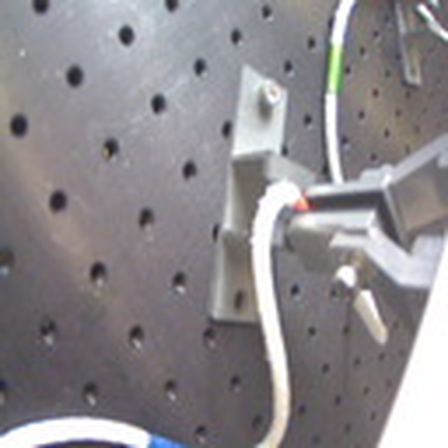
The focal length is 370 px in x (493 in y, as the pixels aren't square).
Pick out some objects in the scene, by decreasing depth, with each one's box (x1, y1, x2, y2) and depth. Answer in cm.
1. white cable: [326, 0, 357, 182], 19.4 cm
2. gray metal bracket: [210, 66, 315, 322], 14.6 cm

